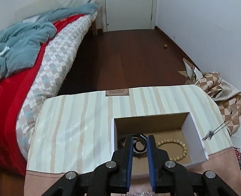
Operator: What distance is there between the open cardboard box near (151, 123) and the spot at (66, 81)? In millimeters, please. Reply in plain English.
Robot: They're about 1101 mm apart.
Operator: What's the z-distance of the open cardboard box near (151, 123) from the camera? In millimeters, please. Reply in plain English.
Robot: It's about 283 mm away.
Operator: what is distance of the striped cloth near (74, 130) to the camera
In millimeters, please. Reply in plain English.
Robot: Close to 328 mm.
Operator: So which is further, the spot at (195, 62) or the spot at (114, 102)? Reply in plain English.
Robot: The spot at (195, 62) is the farther one.
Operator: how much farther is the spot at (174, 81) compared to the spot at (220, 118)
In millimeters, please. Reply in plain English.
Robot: 791 mm behind.
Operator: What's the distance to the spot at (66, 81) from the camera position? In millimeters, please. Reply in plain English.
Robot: 1187 mm from the camera.
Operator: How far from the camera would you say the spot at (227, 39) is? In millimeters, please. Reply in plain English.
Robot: It's roughly 640 mm from the lens.
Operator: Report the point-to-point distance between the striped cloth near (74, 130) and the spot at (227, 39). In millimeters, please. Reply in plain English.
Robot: I'd say 1066 mm.
